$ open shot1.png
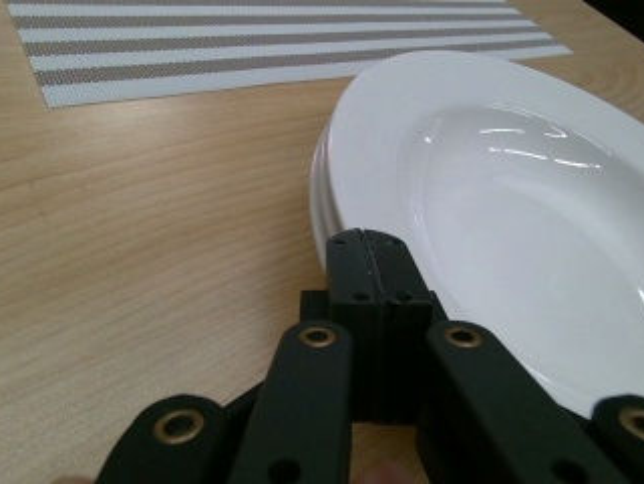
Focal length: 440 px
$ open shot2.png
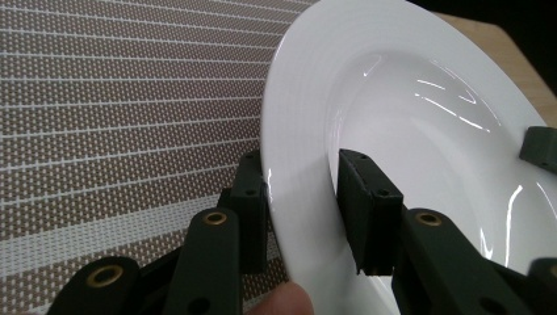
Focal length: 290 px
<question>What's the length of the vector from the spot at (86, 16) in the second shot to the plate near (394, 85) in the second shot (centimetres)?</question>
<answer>16.4 centimeters</answer>
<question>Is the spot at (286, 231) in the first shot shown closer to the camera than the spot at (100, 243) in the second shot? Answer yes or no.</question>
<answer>no</answer>
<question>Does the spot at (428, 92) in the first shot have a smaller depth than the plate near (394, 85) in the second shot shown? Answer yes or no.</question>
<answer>no</answer>
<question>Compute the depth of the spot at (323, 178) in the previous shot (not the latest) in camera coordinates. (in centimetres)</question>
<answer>13.4 centimeters</answer>
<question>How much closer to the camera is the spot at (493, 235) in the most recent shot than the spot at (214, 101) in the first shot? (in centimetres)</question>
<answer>5.6 centimeters</answer>
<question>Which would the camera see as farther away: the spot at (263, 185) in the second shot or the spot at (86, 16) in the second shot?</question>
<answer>the spot at (86, 16) in the second shot</answer>
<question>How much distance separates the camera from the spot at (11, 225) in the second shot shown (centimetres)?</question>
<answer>9.2 centimeters</answer>
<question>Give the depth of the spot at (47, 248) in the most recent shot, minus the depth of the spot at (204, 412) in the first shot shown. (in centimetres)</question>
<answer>3.3 centimeters</answer>
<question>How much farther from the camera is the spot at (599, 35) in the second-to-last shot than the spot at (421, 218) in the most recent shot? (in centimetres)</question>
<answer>42.2 centimeters</answer>
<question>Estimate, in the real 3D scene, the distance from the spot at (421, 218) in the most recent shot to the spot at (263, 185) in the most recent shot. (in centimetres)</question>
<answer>4.1 centimeters</answer>
